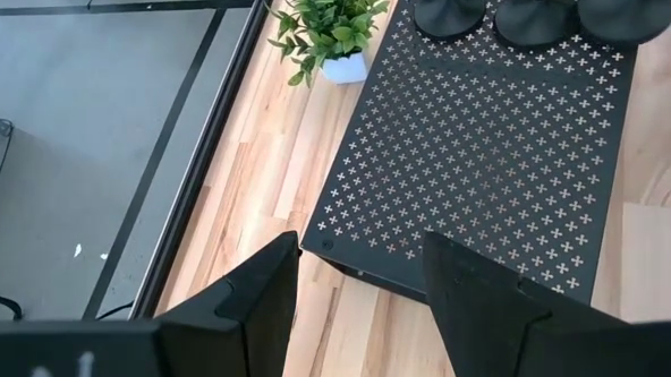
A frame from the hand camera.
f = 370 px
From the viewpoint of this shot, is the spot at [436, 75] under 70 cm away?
Yes.

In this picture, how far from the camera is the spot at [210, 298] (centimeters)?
Depth: 6.5 cm.

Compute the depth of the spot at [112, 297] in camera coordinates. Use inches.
It's roughly 59.6 in from the lens.

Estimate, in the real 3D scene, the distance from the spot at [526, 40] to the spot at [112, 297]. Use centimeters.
~172.9 cm

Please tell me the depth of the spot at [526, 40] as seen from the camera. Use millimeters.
Roughly 322 mm.

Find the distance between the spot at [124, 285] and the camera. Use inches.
The depth is 59.9 in.

